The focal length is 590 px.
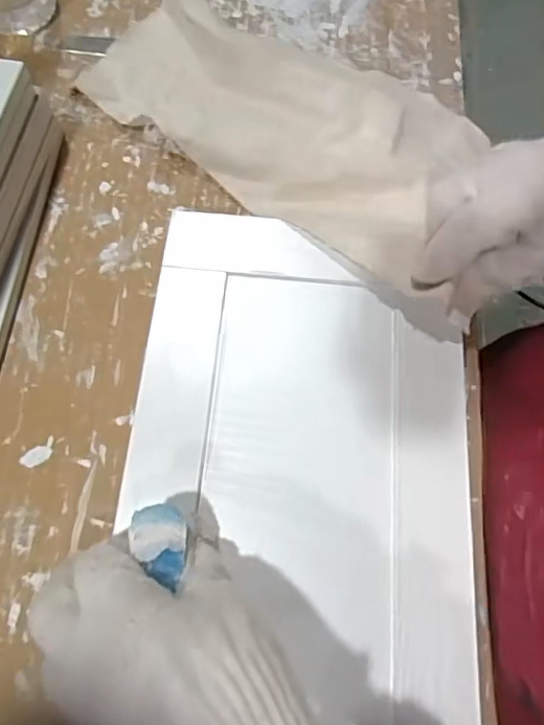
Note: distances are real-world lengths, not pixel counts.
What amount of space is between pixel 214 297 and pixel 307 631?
17.6 centimetres

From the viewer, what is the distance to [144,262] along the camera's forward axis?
371 mm

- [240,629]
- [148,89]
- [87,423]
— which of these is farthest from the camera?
[148,89]

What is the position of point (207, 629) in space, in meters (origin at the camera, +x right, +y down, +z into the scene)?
(-0.025, 0.098, 0.253)

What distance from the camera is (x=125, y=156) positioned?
0.389 m

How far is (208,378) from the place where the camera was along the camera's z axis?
35.0 cm

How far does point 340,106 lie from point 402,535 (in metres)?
0.257

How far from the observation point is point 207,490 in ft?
1.089

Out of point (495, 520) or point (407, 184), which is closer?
point (495, 520)

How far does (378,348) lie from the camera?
0.353m

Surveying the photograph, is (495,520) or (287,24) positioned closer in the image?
(495,520)

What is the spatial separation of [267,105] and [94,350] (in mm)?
199

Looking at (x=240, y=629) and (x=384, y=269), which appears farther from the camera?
(x=384, y=269)

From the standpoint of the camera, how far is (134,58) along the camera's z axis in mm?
404

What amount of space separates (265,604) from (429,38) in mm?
393

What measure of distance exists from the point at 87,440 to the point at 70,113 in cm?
23.3

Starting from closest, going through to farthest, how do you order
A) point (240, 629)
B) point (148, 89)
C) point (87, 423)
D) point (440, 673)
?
point (240, 629) → point (440, 673) → point (87, 423) → point (148, 89)

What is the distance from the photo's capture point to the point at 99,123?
0.395m

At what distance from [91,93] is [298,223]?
0.186m

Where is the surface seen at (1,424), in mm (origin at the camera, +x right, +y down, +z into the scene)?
(-155, 32, 349)

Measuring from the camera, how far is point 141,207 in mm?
380

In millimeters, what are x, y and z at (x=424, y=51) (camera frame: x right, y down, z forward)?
(116, -235, 410)

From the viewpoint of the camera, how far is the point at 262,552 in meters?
0.326
